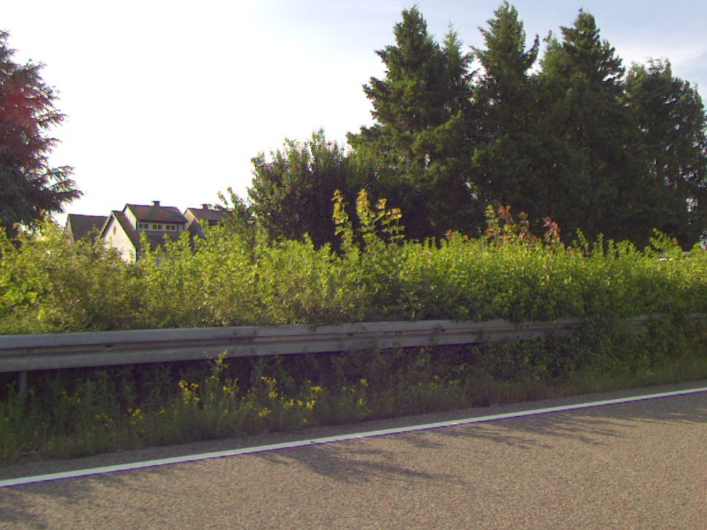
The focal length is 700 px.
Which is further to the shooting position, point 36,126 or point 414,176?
point 414,176

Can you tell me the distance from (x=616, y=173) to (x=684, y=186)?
9475mm

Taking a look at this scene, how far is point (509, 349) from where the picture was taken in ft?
29.0

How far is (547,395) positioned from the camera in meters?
7.96

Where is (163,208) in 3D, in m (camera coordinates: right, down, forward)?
(-16.44, -4.75, 59.29)

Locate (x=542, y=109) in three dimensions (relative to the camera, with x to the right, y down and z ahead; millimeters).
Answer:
(10677, -8527, 41124)

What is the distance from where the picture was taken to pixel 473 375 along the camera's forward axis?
26.3 feet

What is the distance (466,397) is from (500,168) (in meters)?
27.4

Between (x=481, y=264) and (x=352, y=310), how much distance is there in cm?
256

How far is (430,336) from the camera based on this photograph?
27.1ft

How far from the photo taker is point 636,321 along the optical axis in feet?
32.7

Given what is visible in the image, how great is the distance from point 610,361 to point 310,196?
22.0 m

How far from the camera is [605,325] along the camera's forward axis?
393 inches

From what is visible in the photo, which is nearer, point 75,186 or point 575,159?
point 75,186

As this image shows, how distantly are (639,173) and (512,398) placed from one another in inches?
1675

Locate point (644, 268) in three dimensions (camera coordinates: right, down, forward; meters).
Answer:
(4.27, 0.04, 10.81)

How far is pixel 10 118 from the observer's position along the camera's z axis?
25332 millimetres

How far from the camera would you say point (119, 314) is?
21.0 feet

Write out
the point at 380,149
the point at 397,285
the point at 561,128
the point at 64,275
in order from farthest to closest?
the point at 561,128 → the point at 380,149 → the point at 397,285 → the point at 64,275

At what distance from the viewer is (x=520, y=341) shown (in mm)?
8981

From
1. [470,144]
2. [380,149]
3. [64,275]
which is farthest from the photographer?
[380,149]

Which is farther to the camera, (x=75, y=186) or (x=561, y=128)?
(x=561, y=128)

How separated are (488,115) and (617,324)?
90.6 feet
